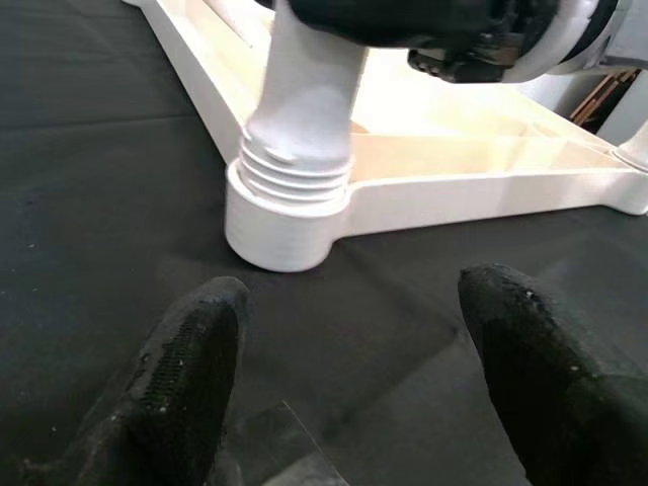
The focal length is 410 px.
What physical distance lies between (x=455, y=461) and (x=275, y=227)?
0.117 m

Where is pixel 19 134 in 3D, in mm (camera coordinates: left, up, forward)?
(176, 63, 236)

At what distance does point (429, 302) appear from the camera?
0.712ft

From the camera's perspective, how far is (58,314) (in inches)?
6.16

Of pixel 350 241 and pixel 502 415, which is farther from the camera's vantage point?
pixel 350 241

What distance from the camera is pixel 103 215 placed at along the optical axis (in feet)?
0.665

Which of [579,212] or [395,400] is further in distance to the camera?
[579,212]

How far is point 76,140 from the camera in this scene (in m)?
0.245

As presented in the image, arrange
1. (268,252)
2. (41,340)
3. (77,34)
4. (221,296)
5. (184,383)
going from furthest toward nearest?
(77,34) > (268,252) > (41,340) > (221,296) > (184,383)

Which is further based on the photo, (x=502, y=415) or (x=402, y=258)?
(x=402, y=258)

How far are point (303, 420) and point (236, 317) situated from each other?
7.8 cm

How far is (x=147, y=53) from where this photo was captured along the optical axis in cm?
37.6

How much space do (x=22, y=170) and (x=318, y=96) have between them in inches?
6.47

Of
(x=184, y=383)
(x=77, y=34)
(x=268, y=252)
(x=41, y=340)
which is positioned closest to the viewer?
(x=184, y=383)

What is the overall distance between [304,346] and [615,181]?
0.344 meters

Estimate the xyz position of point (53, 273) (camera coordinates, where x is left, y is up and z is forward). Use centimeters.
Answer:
(11.3, -1.2, 17.0)

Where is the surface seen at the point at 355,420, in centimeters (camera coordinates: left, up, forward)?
(-1.1, -6.7, 15.6)

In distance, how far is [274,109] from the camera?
165mm

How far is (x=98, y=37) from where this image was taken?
375mm

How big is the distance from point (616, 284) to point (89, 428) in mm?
336

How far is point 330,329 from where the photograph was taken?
0.187 m

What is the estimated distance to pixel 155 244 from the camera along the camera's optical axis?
0.197 metres

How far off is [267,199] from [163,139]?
0.433 ft
